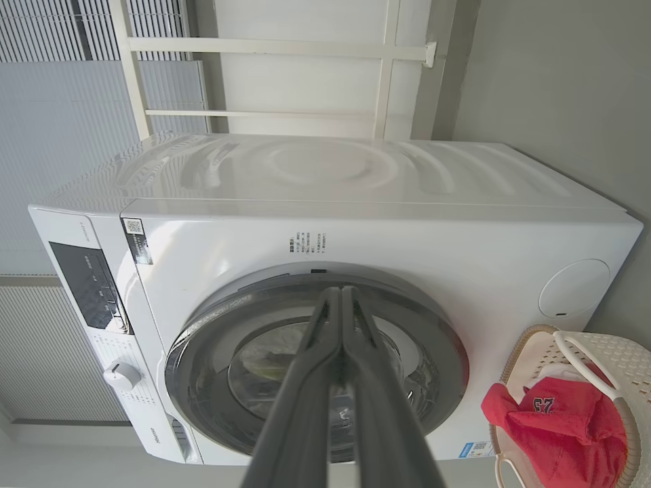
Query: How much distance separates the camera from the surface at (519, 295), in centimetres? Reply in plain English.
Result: In camera coordinates, the surface at (519, 295) has a depth of 44.5 centimetres.
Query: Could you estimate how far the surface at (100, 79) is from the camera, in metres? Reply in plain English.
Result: The z-distance from the camera to the surface at (100, 79) is 1.023 metres.
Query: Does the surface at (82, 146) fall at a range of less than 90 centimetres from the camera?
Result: Nope
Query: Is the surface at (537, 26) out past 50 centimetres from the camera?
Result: Yep
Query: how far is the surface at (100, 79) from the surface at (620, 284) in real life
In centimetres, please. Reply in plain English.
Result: As the crow flies, the surface at (620, 284) to the surface at (100, 79) is 138.3 centimetres.
